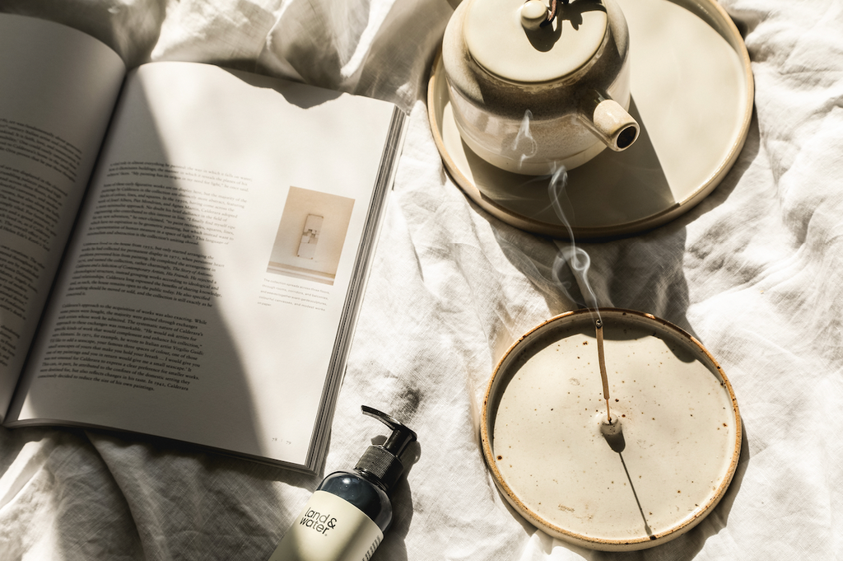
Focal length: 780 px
The depth of the black pump dispenser @ (x=350, y=504) is 22.5 inches.
From the viewpoint of this photo, the incense stick is 22.9 inches away.
The estimated depth of the round ceramic tray @ (x=594, y=463) from the camera is 22.6 inches.
A string stretched from the round ceramic tray @ (x=594, y=463) to the incense stick @ (x=603, y=366) would measure 2.8 inches.
